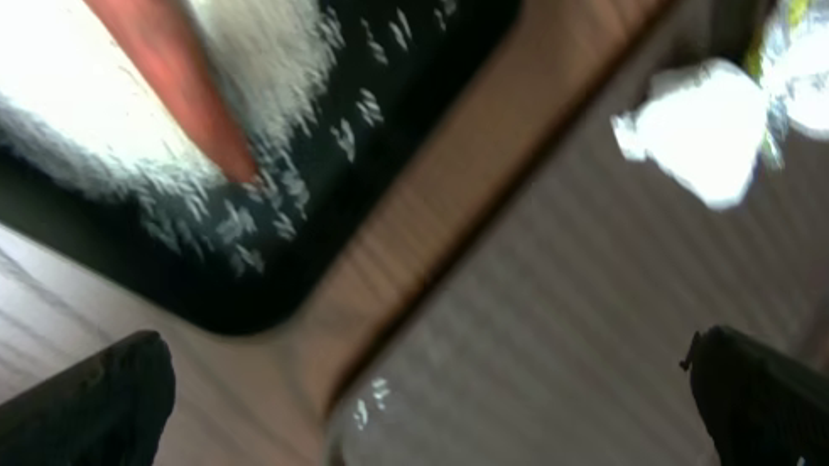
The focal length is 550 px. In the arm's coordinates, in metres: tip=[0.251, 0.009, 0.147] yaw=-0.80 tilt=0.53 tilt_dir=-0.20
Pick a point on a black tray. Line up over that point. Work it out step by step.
Black tray: at (238, 304)
Spot straight below the gripper: (267, 186)
Error right in the image ≈ -0.014 m
Error up in the image ≈ -0.050 m
Image right, in the arm's axes = (cos(yaw), sin(yaw)) = (cos(-0.80), sin(-0.80)) = (0.697, -0.717)
Image up, in the arm's axes = (-sin(yaw), cos(yaw)) = (0.717, 0.697)
Move = error right × image right + error up × image up = -0.014 × (0.697, -0.717) + (-0.050) × (0.717, 0.697) = (-0.046, -0.025) m
Goal = tip + move = (0.251, 0.009) + (-0.046, -0.025) = (0.205, -0.016) m
Distance to move = √((-0.046)² + (-0.025)²) = 0.052 m
Lined up already (within 0.02 m)? 0.052 ≥ 0.02, so no
